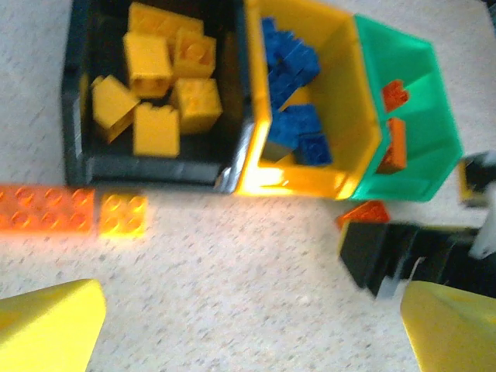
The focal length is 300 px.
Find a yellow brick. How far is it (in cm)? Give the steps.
Pixel: (156, 123)
Opposite edges: (134, 129), (178, 131)
Apparent size = √((178 − 134)² + (131 − 129)²) = 44 px
Actual size ≈ 3.2 cm
Depth = focal length × actual size / apparent size = 300 × 3.2 / 44 = 21.8 cm
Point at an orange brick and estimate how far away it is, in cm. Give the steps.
Pixel: (32, 208)
Opposite edges: (45, 233), (47, 186)
Apparent size = √((47 − 45)² + (233 − 186)²) = 47 px
Actual size ≈ 3.1 cm
Depth = focal length × actual size / apparent size = 300 × 3.1 / 47 = 19.8 cm
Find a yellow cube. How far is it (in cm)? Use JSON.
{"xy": [195, 97], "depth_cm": 24.2}
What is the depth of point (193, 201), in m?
0.26
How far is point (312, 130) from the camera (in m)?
0.30
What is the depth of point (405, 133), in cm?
36.6
